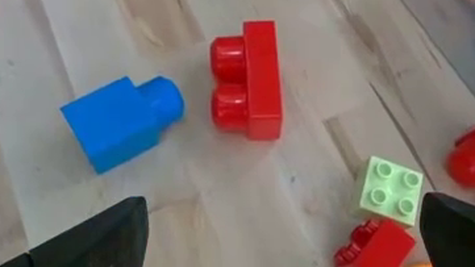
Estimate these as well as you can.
To get my fingers lined up with the lime green block at pixel (390, 183), which way and how far do I move sideways, in inches? Just the number. Positive means left.
-2.5

Exercise: find the lateral displacement from the fingertips to the blue block at pixel (120, 117). Use inches. Just the number. Count left as positive.
+3.1

What lateral correction lines the TCP up with the red block at pixel (246, 107), in inches? Just the number. Count left as positive.
+0.6

